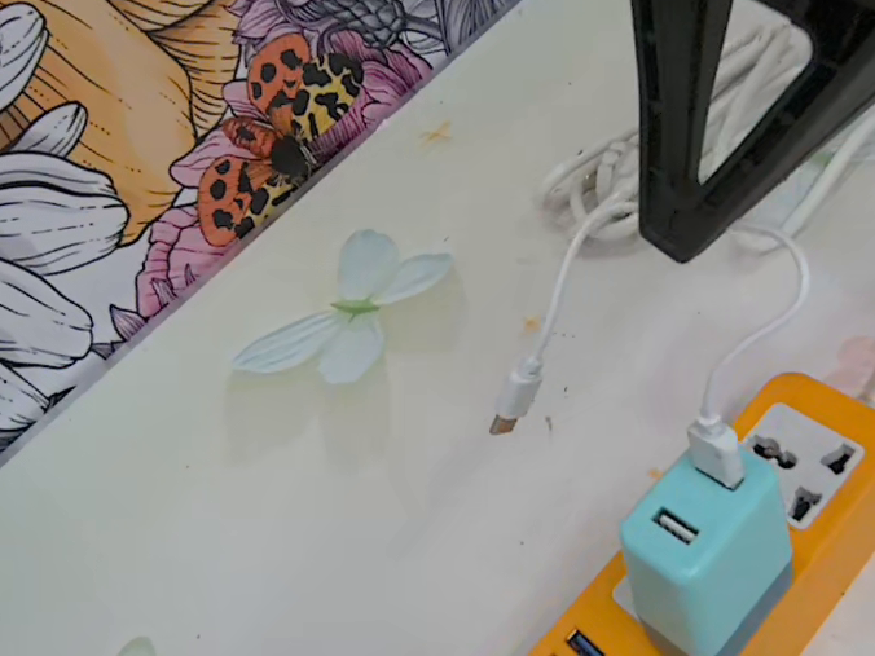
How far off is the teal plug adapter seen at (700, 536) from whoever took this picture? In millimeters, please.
217mm
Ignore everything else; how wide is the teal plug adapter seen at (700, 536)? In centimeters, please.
4.5cm
